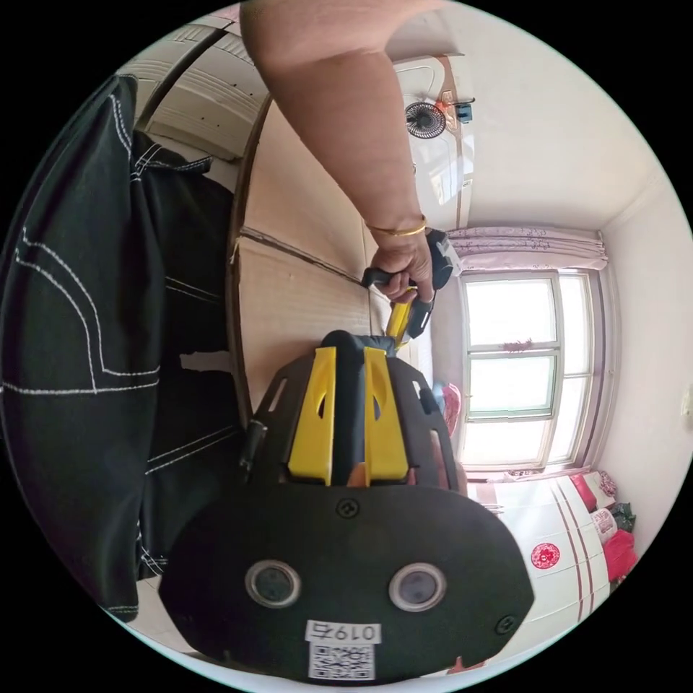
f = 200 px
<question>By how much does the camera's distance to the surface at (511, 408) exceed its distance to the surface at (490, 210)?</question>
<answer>Roughly 0.83 metres farther from the camera.</answer>
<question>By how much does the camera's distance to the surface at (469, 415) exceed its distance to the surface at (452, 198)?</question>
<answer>Roughly 1.30 metres farther from the camera.</answer>
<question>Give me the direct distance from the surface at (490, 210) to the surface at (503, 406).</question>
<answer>Around 3.26 metres.</answer>
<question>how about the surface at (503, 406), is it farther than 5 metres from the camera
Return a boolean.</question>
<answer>False</answer>
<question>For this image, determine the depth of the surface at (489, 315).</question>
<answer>Looks like 3.04 metres.</answer>
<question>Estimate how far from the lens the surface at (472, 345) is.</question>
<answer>Depth: 3.22 metres.</answer>
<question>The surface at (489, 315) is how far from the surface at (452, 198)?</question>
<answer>That's roughly 2.08 metres.</answer>
